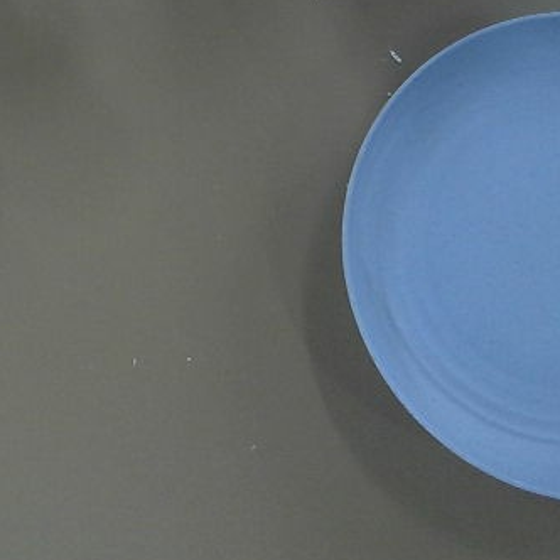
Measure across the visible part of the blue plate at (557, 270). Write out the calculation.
Physical span ~ 22.2 cm
Edges: (533, 16), (533, 491)
Span in the image = 491 - 16 = 475 px
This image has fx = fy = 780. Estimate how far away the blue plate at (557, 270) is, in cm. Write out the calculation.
Distance = focal length * physical span / span in the image = 780 * 22.2 / 475 = 36.5 cm
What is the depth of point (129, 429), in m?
0.382
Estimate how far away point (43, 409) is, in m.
0.385
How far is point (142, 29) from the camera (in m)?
0.414
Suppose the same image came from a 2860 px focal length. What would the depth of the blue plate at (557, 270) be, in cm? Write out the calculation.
Distance = focal length * physical span / span in the image = 2860 * 22.2 / 475 = 133.7 cm
